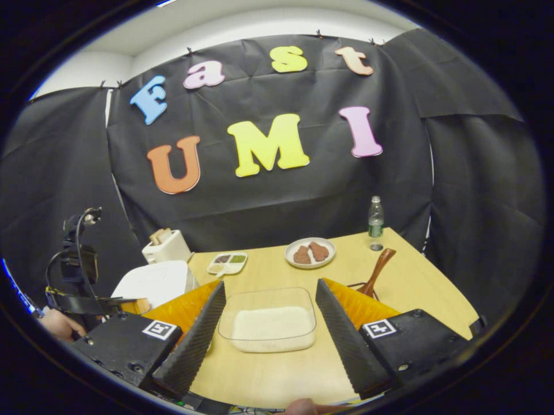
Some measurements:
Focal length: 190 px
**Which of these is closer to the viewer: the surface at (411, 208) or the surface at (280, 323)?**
When the surface at (411, 208) and the surface at (280, 323) are compared by distance to the camera, the closer is the surface at (280, 323).

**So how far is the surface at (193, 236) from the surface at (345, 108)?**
The vector from the surface at (193, 236) to the surface at (345, 108) has a length of 42.5 inches.

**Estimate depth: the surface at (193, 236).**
From the viewpoint of this photo, the surface at (193, 236) is 35.0 inches away.

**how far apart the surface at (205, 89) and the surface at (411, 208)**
The vector from the surface at (205, 89) to the surface at (411, 208) has a length of 52.3 inches.

